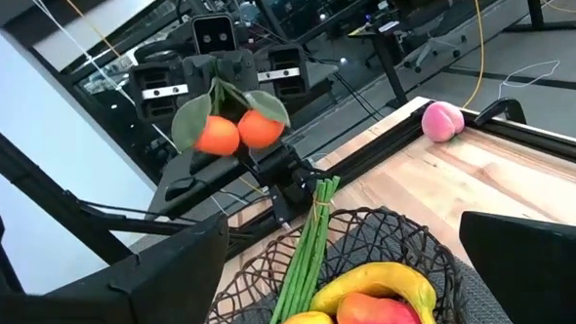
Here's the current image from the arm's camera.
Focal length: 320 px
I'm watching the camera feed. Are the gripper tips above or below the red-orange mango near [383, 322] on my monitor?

Above

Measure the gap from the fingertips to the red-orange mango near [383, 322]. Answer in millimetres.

~252 mm

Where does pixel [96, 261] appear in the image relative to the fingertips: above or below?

Below

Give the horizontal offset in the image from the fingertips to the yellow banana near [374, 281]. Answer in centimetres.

Right by 5.6 cm

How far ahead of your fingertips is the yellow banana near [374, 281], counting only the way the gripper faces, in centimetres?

~19.8 cm

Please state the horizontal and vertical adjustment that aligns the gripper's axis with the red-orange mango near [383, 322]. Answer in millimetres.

Right by 56 mm / down by 198 mm

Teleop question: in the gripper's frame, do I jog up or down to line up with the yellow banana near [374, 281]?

Down

